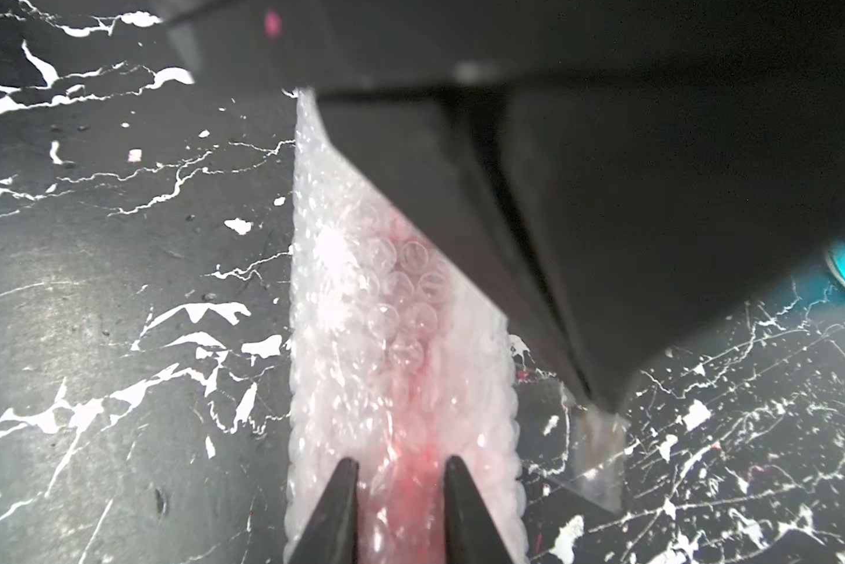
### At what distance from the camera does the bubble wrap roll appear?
3.8 inches, roughly.

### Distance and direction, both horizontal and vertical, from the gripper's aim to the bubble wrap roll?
It needs 0.4 inches left and 0.6 inches up.

